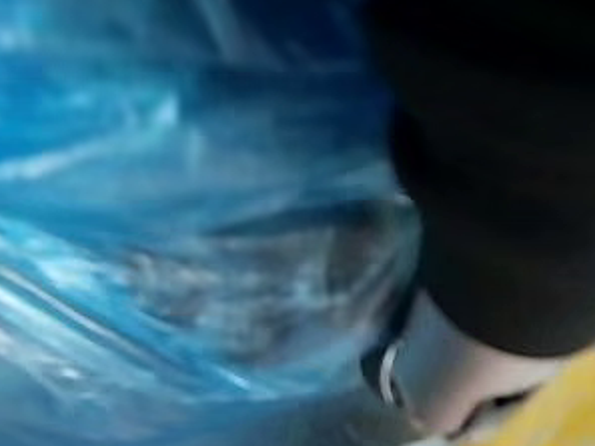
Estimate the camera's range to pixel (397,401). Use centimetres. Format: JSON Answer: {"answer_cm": 12.2}
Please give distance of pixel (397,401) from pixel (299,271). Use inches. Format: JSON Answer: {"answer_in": 1.3}
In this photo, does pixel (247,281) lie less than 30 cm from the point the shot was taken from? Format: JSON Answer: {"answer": true}
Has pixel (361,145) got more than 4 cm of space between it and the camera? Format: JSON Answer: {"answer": true}
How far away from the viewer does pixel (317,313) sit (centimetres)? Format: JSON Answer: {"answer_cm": 12.8}
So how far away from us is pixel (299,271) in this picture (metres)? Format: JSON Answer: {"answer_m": 0.124}
